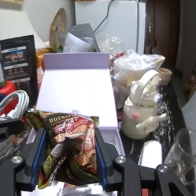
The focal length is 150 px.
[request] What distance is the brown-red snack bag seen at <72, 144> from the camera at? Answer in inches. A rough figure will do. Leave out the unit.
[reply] 4
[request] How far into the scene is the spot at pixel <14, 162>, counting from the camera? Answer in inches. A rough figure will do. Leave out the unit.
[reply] 3
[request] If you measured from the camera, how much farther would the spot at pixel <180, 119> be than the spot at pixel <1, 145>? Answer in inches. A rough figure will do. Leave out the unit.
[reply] 8
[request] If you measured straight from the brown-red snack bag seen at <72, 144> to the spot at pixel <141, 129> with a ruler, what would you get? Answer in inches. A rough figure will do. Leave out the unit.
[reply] 12
